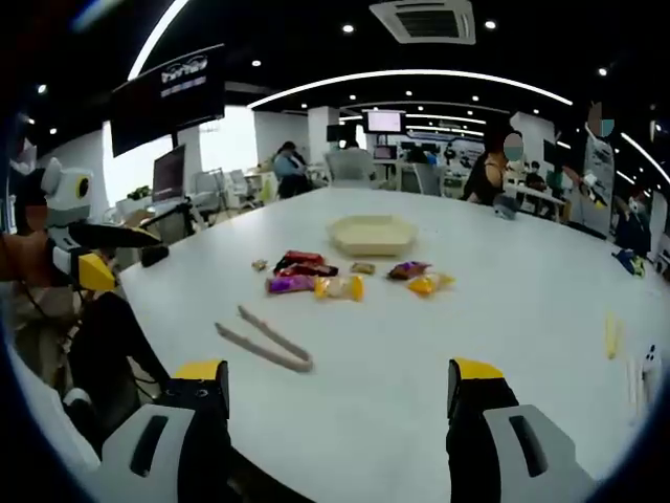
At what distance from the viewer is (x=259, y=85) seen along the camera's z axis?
3.38m

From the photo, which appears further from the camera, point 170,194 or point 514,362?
point 170,194

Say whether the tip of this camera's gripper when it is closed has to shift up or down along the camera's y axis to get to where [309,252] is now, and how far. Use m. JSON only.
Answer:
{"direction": "up", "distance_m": 0.072}

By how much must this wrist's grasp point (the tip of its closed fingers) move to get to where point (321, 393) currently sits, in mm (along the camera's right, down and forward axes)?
(-28, 72, 56)

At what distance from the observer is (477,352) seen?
0.673ft

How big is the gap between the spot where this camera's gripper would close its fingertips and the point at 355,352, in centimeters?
11.3

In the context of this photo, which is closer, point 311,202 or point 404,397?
point 404,397

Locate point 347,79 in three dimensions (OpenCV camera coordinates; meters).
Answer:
(0.154, -3.414, 3.163)

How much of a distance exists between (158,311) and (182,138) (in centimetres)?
500.4

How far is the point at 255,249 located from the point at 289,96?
19.574 feet

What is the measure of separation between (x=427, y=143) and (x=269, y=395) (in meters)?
6.84

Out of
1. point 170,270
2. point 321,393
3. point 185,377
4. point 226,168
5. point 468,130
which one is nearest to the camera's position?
point 185,377

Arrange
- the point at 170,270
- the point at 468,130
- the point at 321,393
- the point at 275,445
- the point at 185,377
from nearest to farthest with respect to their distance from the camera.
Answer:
1. the point at 185,377
2. the point at 275,445
3. the point at 321,393
4. the point at 170,270
5. the point at 468,130

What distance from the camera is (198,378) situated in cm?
6.9

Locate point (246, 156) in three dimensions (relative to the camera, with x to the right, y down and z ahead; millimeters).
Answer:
(-2316, -2584, 4788)

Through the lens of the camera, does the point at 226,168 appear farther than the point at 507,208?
Yes

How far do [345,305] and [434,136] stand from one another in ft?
22.09

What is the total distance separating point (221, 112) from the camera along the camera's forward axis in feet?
2.04

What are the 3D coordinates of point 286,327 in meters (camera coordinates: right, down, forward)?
(-0.067, 0.087, 0.270)

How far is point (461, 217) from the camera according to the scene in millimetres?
690

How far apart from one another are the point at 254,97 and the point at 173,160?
16.568 ft

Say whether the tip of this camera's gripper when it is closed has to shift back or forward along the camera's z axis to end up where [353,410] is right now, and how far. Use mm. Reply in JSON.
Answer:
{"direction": "forward", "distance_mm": 38}

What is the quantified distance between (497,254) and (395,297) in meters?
0.32

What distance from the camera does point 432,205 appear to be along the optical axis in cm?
84.7

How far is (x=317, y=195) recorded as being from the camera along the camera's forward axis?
3.605 ft

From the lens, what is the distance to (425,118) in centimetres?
516.9

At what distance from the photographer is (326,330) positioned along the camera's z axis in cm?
26.4
